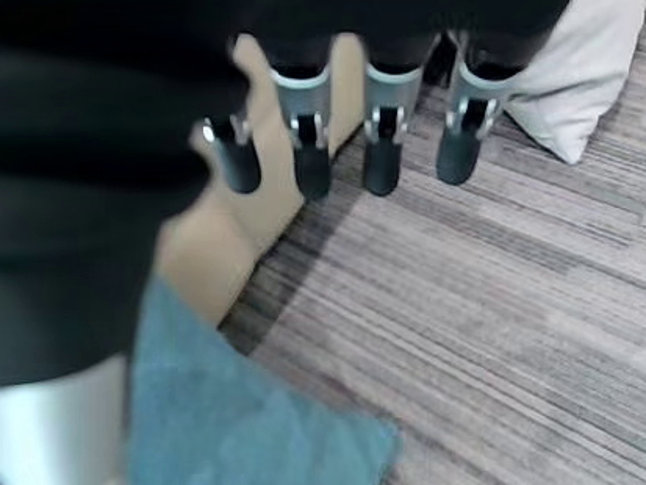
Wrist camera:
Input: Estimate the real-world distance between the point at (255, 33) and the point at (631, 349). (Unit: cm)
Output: 59 cm.
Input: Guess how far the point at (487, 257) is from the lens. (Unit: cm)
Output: 63 cm.
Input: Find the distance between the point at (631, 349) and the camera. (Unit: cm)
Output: 53 cm.
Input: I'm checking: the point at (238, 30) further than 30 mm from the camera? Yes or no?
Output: Yes.
